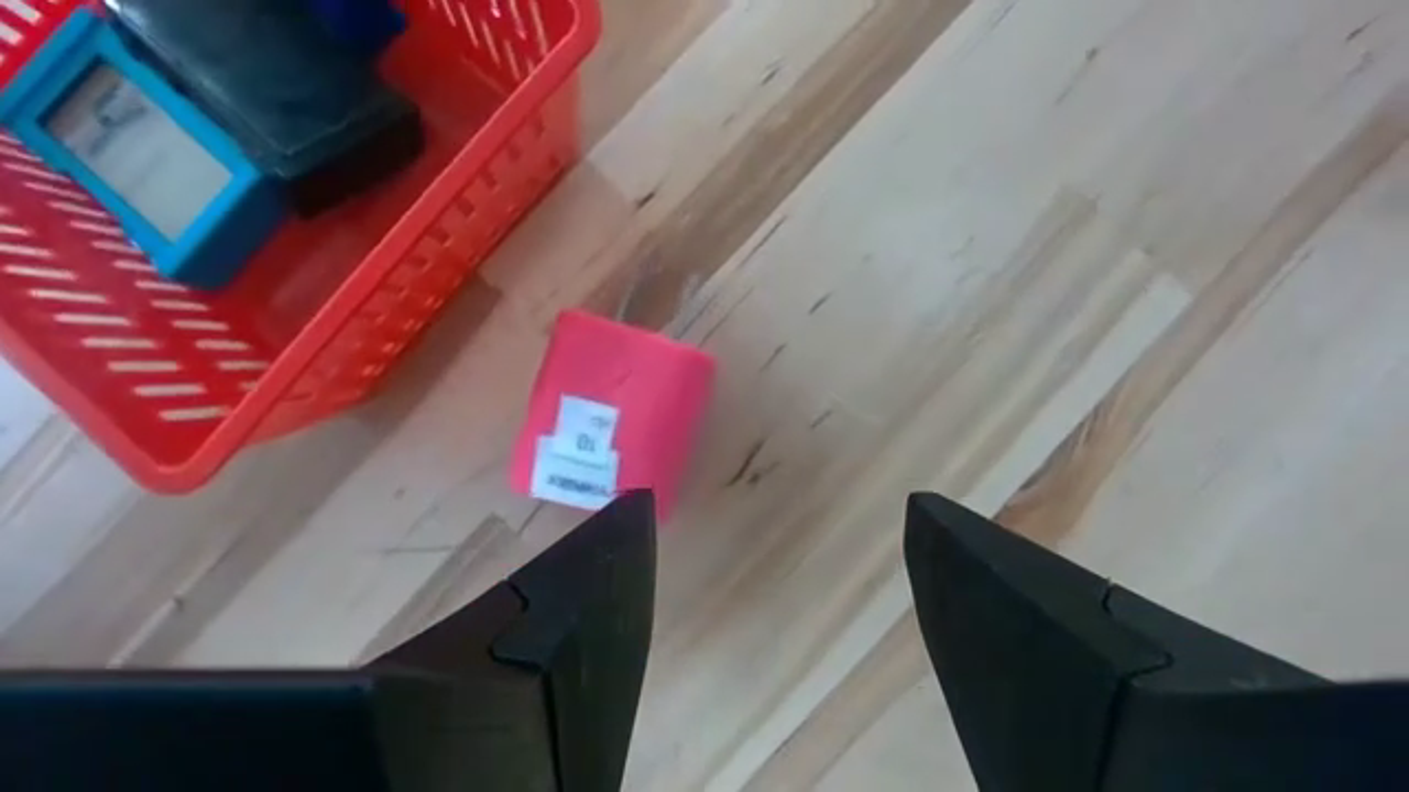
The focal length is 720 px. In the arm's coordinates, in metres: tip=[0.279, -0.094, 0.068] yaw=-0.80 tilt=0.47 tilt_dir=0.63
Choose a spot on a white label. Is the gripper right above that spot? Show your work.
White label: at (575, 460)
Going straight down, the gripper lands at: (737, 511)
Offset right in the image ≈ -0.034 m
Offset up in the image ≈ 0.011 m
Image right, in the arm's axes = (cos(yaw), sin(yaw)) = (cos(-0.80), sin(-0.80)) = (0.697, -0.717)
Image up, in the arm's axes = (-sin(yaw), cos(yaw)) = (0.717, 0.697)
Move = offset right · image right + offset up · image up = -0.034 · (0.697, -0.717) + 0.011 · (0.717, 0.697) = (-0.016, 0.032) m
Goal = tip + move = (0.279, -0.094) + (-0.016, 0.032) = (0.263, -0.062) m
Distance to move = √((-0.016)² + 0.032²) = 0.036 m
Lined up (within 0.02 m)? 0.036 ≥ 0.02, so no
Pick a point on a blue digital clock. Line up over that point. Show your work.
Blue digital clock: at (115, 130)
Going straight down, the gripper lands at: (737, 511)
Offset right in the image ≈ -0.146 m
Offset up in the image ≈ 0.089 m
Image right, in the arm's axes = (cos(yaw), sin(yaw)) = (cos(-0.80), sin(-0.80)) = (0.697, -0.717)
Image up, in the arm's axes = (-sin(yaw), cos(yaw)) = (0.717, 0.697)
Move = offset right · image right + offset up · image up = -0.146 · (0.697, -0.717) + 0.089 · (0.717, 0.697) = (-0.038, 0.167) m
Goal = tip + move = (0.279, -0.094) + (-0.038, 0.167) = (0.241, 0.073) m
Distance to move = √((-0.038)² + 0.167²) = 0.171 m
Lined up before moving (within 0.02 m)? 0.171 ≥ 0.02, so no
